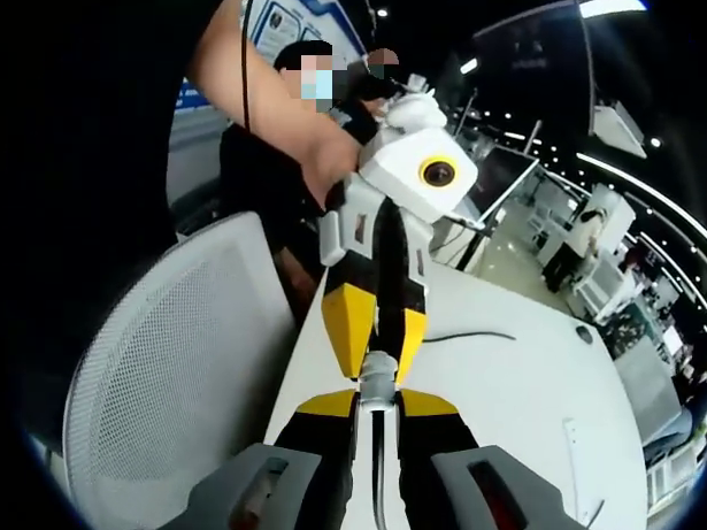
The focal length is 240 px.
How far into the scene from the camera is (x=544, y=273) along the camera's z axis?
276.0 centimetres

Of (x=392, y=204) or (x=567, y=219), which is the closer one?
(x=392, y=204)

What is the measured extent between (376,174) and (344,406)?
137 mm

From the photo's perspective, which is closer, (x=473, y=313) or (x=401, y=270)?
(x=401, y=270)

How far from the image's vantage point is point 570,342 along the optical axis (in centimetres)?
53.1

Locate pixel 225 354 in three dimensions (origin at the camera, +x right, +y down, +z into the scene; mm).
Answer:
(-165, 112, 266)

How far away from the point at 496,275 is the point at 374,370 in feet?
9.001

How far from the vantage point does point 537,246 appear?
3379 millimetres

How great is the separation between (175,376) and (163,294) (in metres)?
0.088

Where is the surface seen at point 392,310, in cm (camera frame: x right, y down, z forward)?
(2.4, 2.9, 14.8)

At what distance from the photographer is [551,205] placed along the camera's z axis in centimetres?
372.5

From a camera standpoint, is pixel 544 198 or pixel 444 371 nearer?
pixel 444 371

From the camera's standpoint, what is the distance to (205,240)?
0.244m

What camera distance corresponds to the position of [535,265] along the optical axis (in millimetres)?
3104

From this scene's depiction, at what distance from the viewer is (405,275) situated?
15.7 centimetres

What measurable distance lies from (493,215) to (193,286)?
30.35 inches

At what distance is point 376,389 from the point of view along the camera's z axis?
0.348 ft
